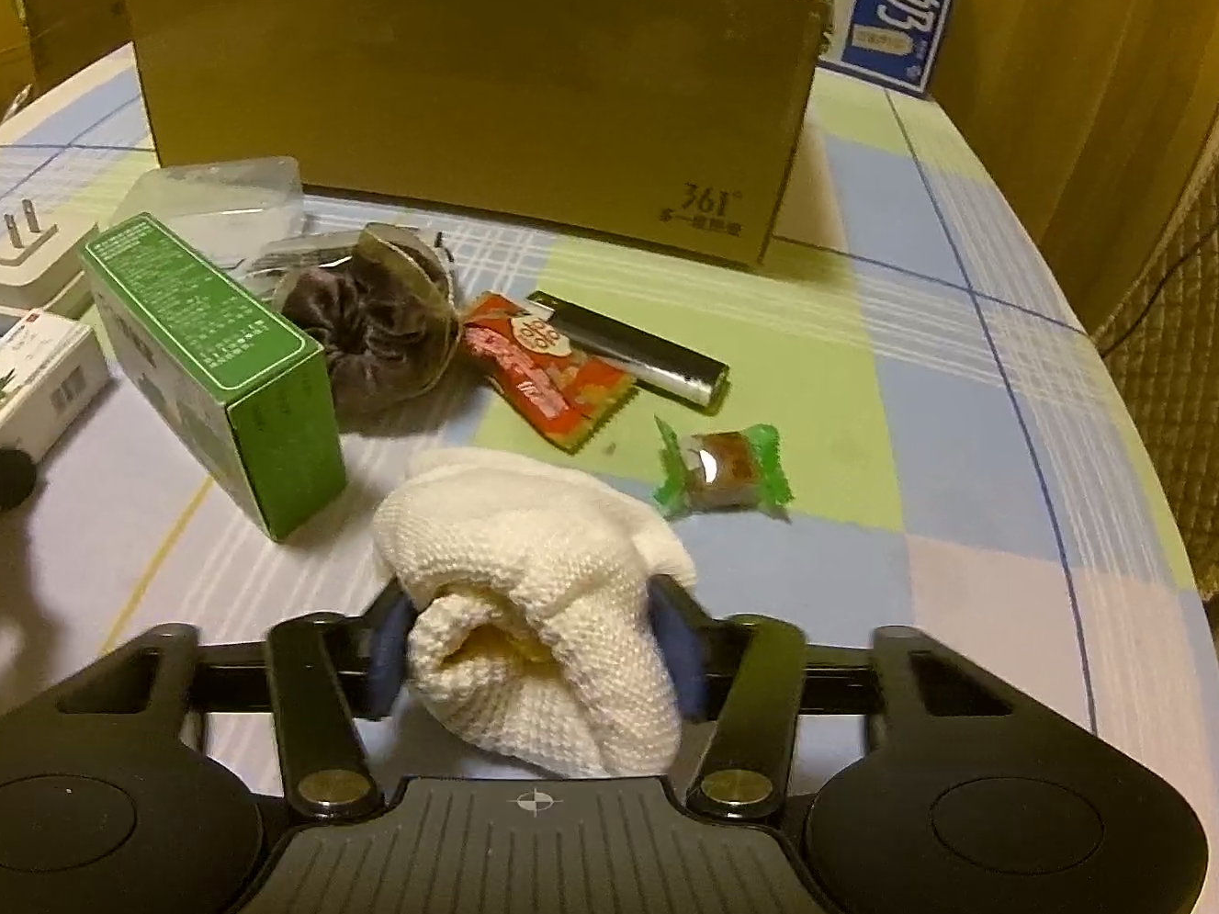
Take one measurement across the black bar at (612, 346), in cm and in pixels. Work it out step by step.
Real size ~ 7.4 cm
Edges: (535, 315), (721, 390)
Apparent size = sqrt((721 - 535)**2 + (390 - 315)**2) = 201 px
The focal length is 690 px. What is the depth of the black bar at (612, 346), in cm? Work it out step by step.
Depth = focal length * real size / apparent size = 690 * 7.4 / 201 = 25.4 cm
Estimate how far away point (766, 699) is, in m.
0.073
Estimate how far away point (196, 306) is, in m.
0.173
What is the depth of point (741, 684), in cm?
7.7
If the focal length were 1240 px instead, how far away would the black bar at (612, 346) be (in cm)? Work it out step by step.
Depth = focal length * real size / apparent size = 1240 * 7.4 / 201 = 45.7 cm
